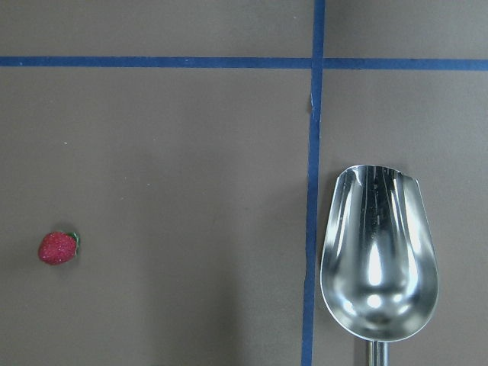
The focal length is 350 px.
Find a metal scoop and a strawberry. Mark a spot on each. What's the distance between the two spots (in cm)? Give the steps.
Metal scoop: pixel (378, 271), depth ≈ 31.2 cm
Strawberry: pixel (58, 248), depth ≈ 32.7 cm
Offset in the image plane ≈ 29.2 cm
Depth offset = 32.7 − 31.2 = 1.5 cm
Straight-line distance = √(offset in the image plane² + depth offset²) = √(29.2² + 1.5²) = 29.2 cm
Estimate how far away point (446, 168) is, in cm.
33.0
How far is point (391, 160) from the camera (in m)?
0.331
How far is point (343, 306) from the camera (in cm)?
31.1
